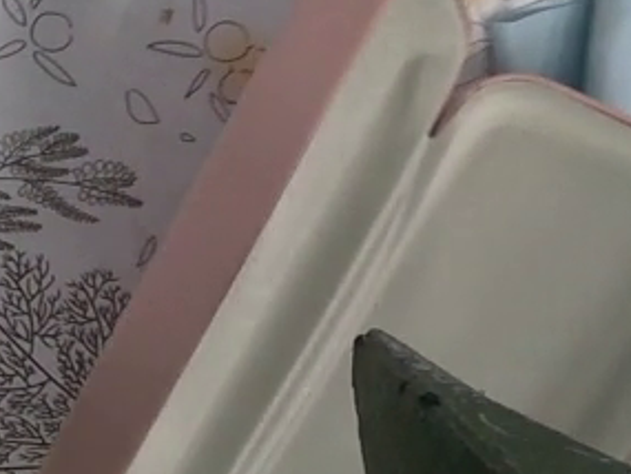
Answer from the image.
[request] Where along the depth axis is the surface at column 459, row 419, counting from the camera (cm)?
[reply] Depth: 10.5 cm.
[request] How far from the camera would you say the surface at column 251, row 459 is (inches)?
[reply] That's 8.5 in.
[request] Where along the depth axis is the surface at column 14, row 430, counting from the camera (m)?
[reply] 0.187 m or so.
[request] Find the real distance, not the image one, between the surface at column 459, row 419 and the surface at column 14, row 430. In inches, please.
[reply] roughly 4.7 in
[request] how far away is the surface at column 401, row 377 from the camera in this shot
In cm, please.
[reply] Roughly 12.1 cm.
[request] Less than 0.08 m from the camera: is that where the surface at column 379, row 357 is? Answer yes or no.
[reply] no
